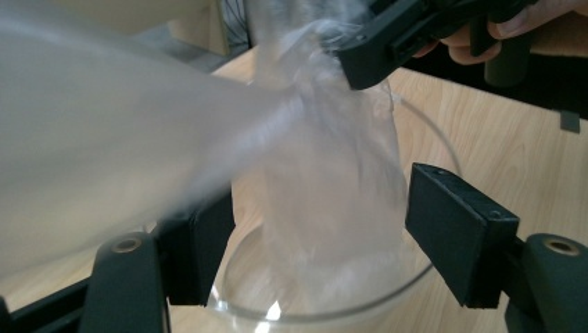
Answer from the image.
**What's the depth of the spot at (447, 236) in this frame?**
0.080 m

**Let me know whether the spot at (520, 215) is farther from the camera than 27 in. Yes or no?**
no

